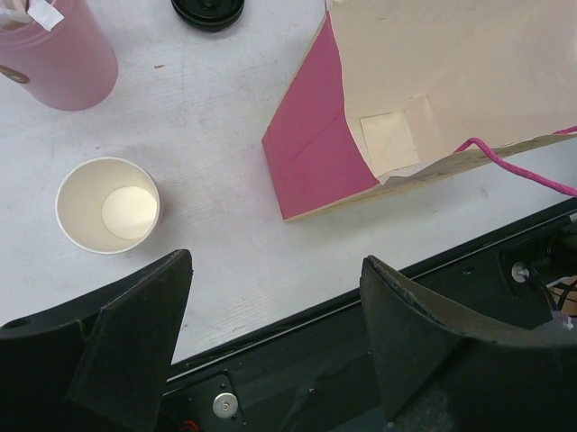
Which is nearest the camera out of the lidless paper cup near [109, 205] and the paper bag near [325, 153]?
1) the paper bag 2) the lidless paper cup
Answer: 1
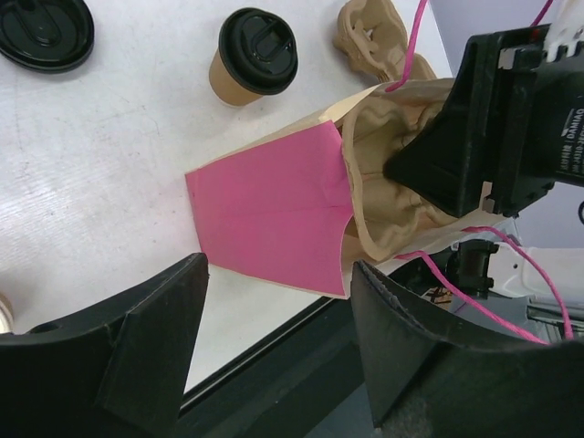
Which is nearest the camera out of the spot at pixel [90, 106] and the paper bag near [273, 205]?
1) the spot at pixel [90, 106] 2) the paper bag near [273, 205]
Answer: 2
